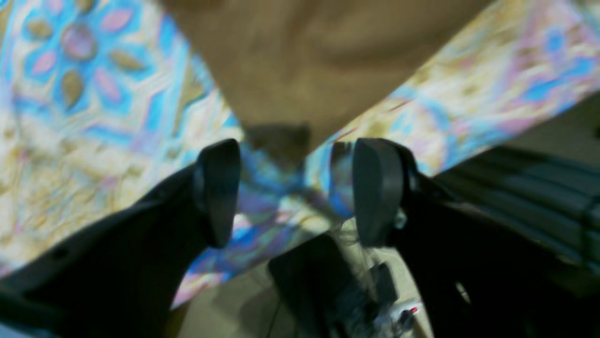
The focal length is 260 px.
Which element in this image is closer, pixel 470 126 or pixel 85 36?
pixel 85 36

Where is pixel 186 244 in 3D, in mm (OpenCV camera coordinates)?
(-38, 23, 81)

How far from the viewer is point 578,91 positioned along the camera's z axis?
0.17m

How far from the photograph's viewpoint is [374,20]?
0.14m

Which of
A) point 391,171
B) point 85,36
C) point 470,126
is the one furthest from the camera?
point 470,126

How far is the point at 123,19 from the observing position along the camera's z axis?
126mm

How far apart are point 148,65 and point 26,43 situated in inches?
2.27

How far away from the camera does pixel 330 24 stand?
139 mm

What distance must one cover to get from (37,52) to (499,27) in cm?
25.5

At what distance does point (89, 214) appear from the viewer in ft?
0.49

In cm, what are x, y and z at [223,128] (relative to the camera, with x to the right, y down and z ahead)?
(-4.7, -2.5, 14.7)

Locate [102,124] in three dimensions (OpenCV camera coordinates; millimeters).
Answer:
(-111, -25, 138)

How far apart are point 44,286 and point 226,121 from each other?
0.12 meters

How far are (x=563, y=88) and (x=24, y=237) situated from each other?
351 millimetres

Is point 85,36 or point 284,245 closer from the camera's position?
point 85,36

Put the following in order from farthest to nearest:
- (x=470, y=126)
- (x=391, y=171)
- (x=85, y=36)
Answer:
1. (x=470, y=126)
2. (x=85, y=36)
3. (x=391, y=171)

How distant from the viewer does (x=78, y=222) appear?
14.9cm

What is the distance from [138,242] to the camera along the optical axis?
0.202 feet

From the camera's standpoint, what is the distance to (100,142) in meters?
0.14

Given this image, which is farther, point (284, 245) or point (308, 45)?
point (284, 245)

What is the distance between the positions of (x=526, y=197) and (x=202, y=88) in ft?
0.98

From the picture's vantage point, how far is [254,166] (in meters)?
0.16

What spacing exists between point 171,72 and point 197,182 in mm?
86
